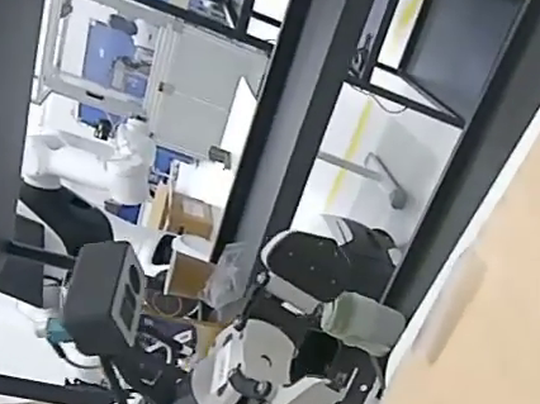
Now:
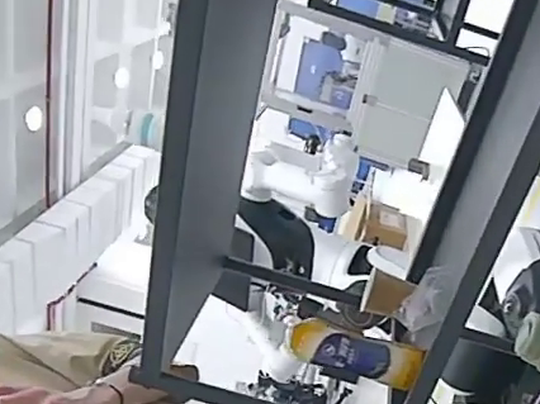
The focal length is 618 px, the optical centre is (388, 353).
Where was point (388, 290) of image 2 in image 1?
[191, 273]
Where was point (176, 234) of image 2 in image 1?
out of view
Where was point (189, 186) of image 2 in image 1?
out of view
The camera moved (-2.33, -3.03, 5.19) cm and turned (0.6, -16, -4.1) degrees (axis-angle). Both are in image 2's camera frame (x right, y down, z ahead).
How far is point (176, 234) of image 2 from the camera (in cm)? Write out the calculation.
In image 1: out of view, so can't triangulate
Depth by eye ≈ 61.1 cm
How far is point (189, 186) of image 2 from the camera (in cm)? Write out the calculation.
In image 1: out of view, so can't triangulate
Depth by eye ≈ 60.6 cm
